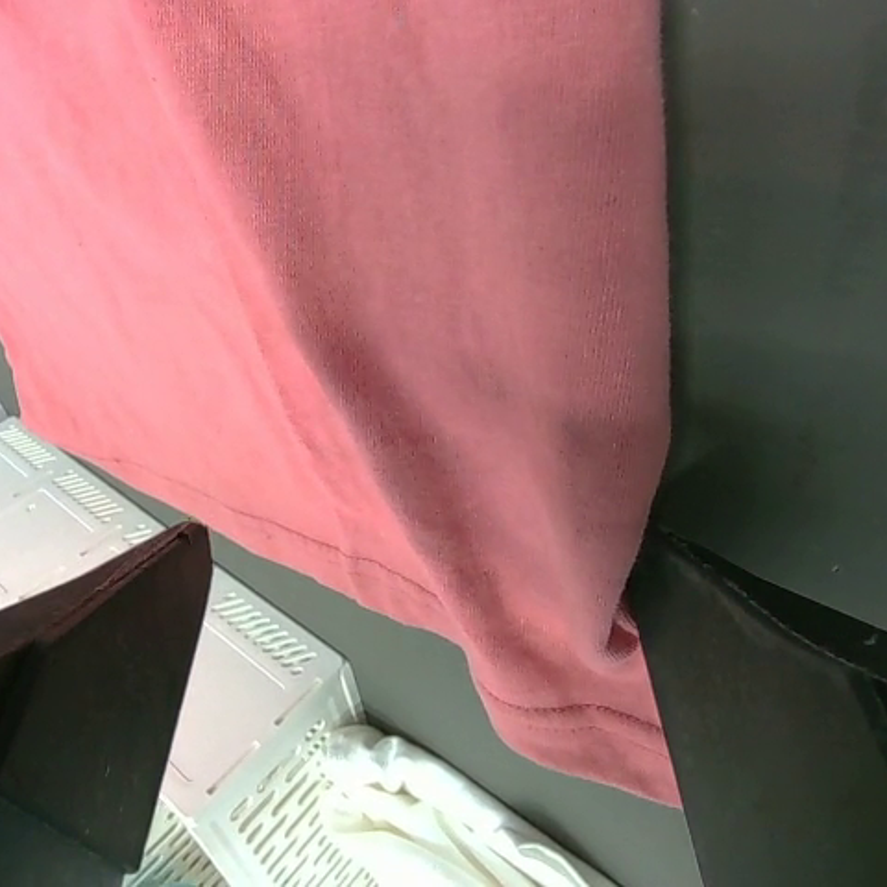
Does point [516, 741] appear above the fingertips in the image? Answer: No.
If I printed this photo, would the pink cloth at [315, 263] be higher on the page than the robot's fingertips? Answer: Yes.
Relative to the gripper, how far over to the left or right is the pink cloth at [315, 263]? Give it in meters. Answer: 0.022 m left, roughly.
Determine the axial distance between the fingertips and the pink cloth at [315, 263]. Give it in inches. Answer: 1.7 in forward.
